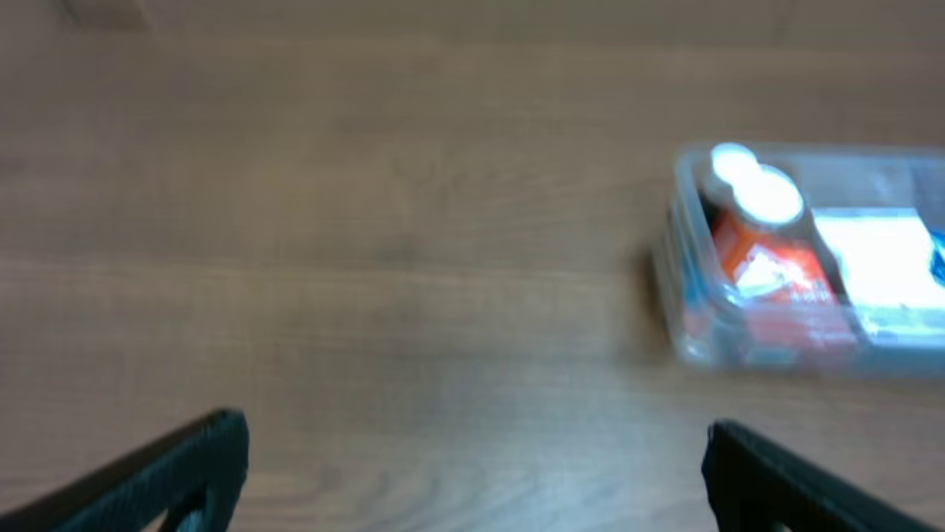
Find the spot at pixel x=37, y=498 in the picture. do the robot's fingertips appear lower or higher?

Higher.

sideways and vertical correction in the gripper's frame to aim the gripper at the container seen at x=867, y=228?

30.2 centimeters to the right, 6.1 centimeters down.

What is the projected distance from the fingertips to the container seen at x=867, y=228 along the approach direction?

About 27.1 centimeters.

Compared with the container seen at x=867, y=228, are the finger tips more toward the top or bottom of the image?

Bottom.

